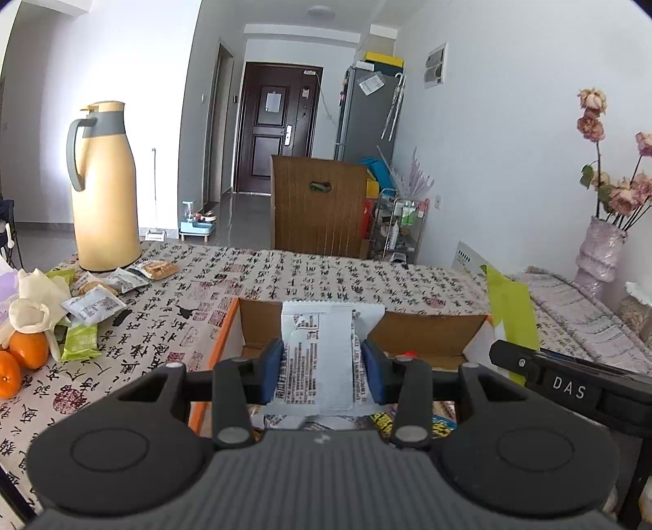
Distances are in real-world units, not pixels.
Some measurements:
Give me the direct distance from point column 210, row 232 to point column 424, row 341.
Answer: 2.58 m.
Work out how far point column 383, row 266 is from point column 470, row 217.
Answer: 1.09 m.
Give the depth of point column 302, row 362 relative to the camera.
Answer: 0.13 m.
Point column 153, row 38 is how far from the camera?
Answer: 1.77 m.
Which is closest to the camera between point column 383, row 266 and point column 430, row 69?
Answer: Point column 383, row 266.
